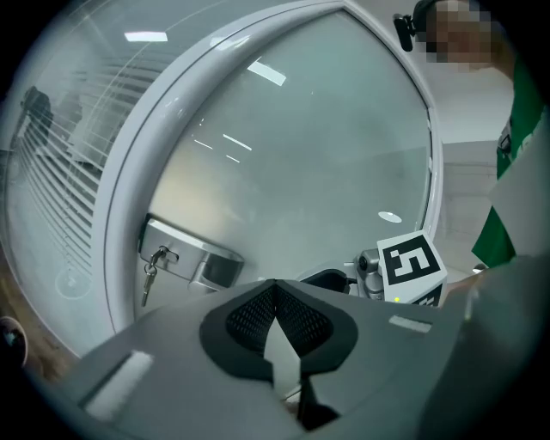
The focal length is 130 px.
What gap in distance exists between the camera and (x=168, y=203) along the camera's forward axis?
0.172 metres

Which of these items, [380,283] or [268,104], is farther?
[268,104]

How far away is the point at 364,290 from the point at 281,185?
0.206m

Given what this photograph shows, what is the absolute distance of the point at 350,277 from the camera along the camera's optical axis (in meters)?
0.162

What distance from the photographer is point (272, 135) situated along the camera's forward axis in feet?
0.655

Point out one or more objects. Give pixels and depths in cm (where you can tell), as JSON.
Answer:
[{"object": "lock plate", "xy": [193, 262], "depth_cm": 19.1}, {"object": "key", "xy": [149, 277]}]

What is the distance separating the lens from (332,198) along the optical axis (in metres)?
0.250

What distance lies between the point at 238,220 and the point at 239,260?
0.073m

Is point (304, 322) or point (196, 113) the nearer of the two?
point (304, 322)

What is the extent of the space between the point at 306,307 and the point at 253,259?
0.173 meters

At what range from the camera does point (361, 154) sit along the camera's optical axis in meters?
0.254

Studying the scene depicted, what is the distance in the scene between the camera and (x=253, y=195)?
8.25 inches

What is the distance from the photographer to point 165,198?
0.169 meters

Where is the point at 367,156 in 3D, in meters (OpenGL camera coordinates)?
(0.228, 0.146, -0.260)

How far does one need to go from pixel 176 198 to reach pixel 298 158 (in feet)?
0.709

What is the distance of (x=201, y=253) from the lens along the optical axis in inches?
7.59

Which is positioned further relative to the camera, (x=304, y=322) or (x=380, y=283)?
(x=380, y=283)

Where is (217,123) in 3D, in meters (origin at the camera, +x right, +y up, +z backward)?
(-0.091, 0.150, -0.172)
